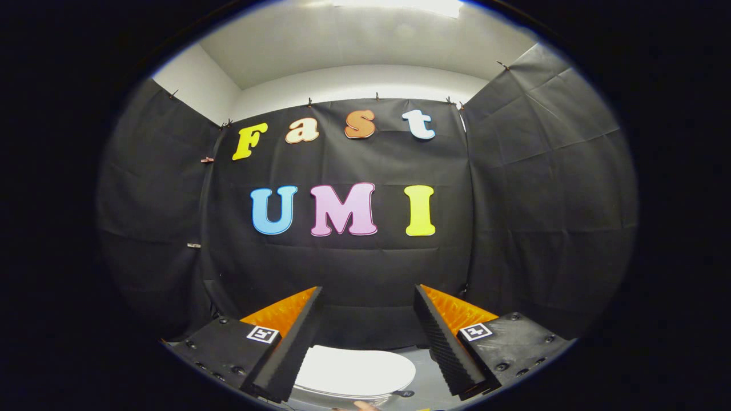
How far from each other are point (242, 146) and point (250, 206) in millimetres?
566

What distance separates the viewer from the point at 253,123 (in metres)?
1.11

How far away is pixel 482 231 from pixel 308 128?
1.30 metres

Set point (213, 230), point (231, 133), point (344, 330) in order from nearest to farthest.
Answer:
point (344, 330)
point (213, 230)
point (231, 133)

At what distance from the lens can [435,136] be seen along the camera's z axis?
1048 mm

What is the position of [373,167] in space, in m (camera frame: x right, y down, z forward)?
(0.020, -0.291, 1.011)

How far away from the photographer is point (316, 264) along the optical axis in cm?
91.2

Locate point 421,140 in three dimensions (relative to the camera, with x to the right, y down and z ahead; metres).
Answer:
(0.318, -0.519, 1.046)

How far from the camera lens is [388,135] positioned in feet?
3.47

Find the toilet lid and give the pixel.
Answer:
[354, 371]

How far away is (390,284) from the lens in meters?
0.89

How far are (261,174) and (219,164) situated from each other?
0.48 meters

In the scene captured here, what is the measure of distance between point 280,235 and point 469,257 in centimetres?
107.1

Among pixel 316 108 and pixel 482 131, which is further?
pixel 316 108

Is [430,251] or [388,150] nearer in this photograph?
[430,251]

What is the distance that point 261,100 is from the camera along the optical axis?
1220 millimetres

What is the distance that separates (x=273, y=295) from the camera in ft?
2.92

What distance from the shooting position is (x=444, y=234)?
93.7 centimetres
